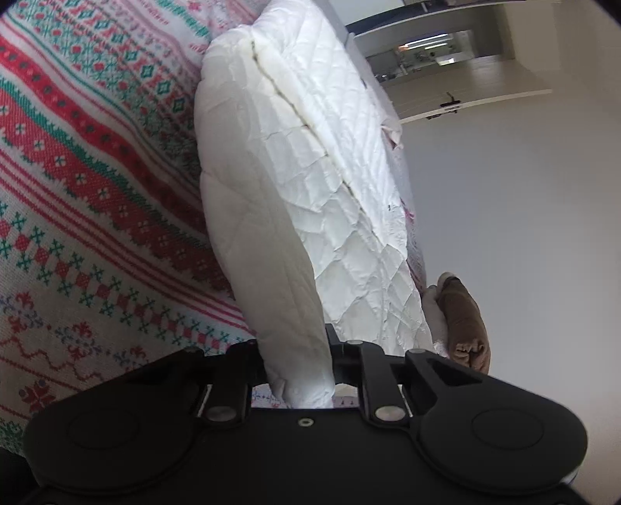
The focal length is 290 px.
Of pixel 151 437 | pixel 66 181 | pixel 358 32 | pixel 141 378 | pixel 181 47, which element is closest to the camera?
pixel 151 437

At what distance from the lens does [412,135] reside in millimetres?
2075

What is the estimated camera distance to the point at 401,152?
1266 millimetres

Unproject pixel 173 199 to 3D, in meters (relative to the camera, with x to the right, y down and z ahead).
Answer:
(-0.078, -0.038, 0.158)

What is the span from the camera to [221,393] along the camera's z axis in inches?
2.71

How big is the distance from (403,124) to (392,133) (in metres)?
1.46

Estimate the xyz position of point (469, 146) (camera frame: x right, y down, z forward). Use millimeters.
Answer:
(1218, -852, 1742)

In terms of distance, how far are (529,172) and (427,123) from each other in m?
0.97

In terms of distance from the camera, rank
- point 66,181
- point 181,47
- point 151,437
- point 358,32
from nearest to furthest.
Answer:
point 151,437, point 66,181, point 181,47, point 358,32

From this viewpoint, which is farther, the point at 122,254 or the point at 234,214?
the point at 122,254

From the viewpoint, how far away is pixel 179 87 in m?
0.17

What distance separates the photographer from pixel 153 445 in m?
0.04

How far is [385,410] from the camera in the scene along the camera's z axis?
2.39 inches

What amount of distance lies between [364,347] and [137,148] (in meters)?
0.16

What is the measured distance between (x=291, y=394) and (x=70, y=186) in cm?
13.7

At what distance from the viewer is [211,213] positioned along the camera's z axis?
0.329 ft

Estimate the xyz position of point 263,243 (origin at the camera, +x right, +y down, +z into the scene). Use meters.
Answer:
(-0.014, -0.007, 0.099)

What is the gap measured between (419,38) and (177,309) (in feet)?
14.23

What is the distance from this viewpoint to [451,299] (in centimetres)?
76.2

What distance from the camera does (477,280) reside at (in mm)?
1400

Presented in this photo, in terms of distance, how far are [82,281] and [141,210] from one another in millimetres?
52

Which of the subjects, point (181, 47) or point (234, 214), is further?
point (181, 47)

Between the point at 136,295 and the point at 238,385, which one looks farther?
the point at 136,295
